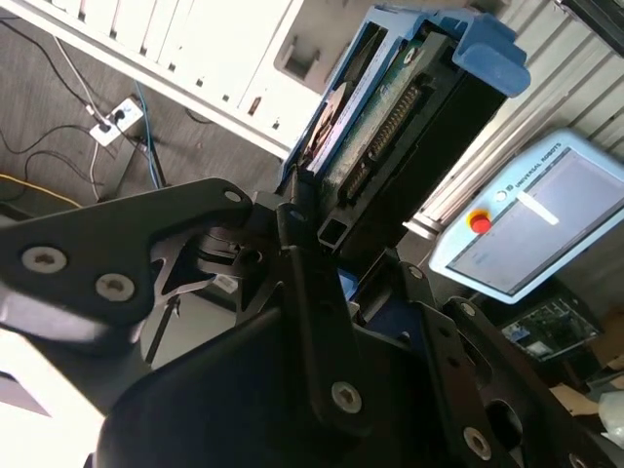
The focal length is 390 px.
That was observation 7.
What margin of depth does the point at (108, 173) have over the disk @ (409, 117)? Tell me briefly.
Close to 1.461 m.

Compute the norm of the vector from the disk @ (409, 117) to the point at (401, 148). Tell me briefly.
approx 0.009 m

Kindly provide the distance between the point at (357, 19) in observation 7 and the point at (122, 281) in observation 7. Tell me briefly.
Around 0.488 m, point to point.

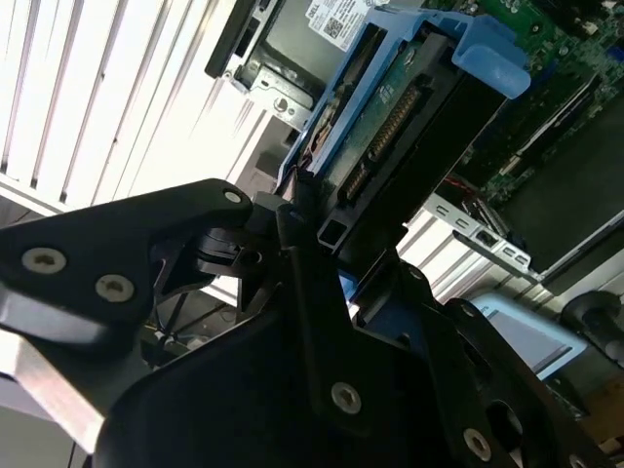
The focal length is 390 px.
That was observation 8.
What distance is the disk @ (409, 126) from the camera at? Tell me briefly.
It's roughly 0.114 m from the lens.

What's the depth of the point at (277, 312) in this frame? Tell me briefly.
It's 0.085 m away.

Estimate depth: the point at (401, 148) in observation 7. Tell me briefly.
Its depth is about 0.116 m.

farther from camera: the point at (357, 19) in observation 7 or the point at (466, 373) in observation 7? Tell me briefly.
The more distant is the point at (357, 19) in observation 7.

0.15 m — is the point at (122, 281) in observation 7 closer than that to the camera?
Yes.

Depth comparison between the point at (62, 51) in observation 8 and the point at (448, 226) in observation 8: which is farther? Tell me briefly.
The point at (448, 226) in observation 8, I'd say.

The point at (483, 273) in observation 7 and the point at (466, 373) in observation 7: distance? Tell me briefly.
Somewhere around 0.664 m.

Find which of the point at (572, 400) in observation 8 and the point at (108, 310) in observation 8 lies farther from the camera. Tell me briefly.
The point at (572, 400) in observation 8, I'd say.

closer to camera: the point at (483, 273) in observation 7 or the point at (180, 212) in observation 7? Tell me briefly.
The point at (180, 212) in observation 7 is in front.

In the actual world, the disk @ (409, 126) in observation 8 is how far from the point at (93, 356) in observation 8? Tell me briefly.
I'd say 0.097 m.

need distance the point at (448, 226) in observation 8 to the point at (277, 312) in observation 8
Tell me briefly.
roughly 0.479 m

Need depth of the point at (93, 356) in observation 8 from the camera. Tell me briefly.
It's about 0.064 m away.

